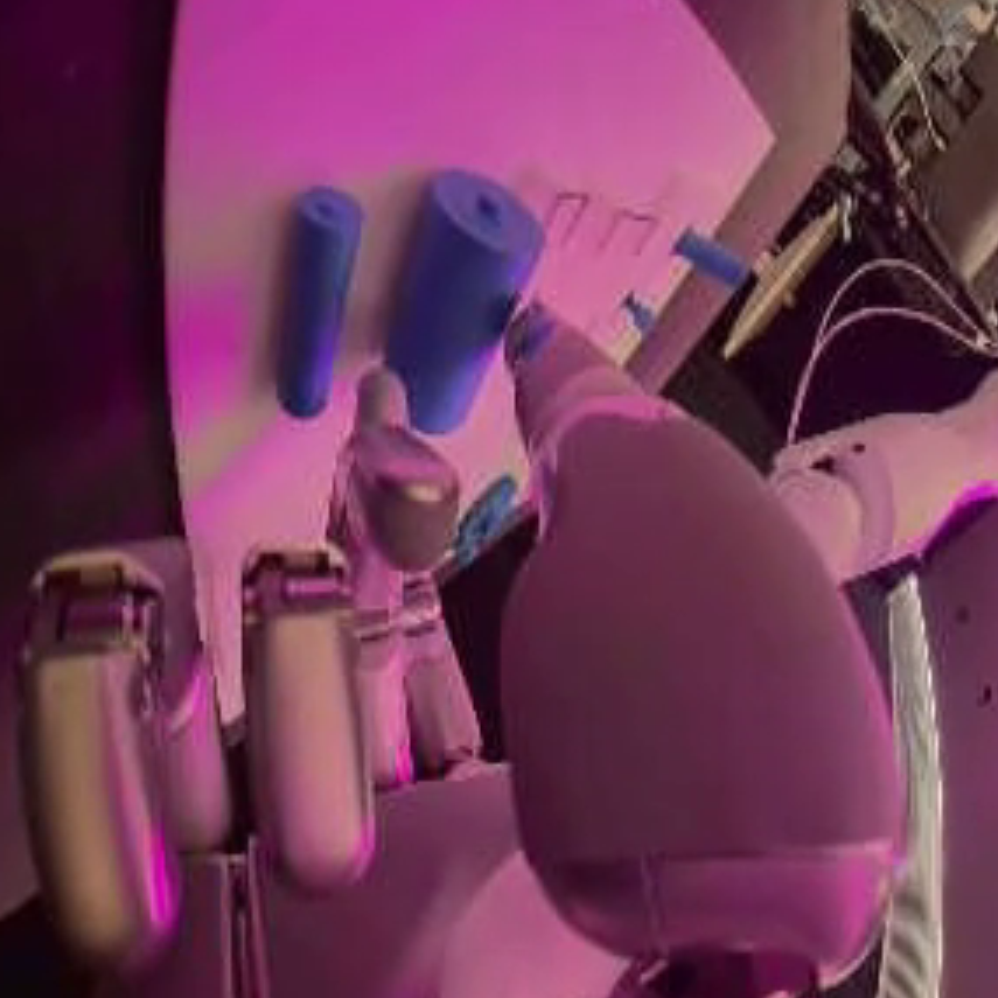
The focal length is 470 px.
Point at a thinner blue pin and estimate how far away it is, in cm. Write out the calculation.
Location: (316, 295)
Edges: (303, 418), (329, 185)
Size in pixels = √((329 − 303)² + (418 − 185)²) = 234 px
Real size ≈ 5.0 cm
Distance = focal length × real size ÷ size in pixels = 470 × 5.0 ÷ 234 = 10.0 cm
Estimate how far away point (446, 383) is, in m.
0.139
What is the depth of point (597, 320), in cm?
26.4
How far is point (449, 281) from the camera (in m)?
0.117
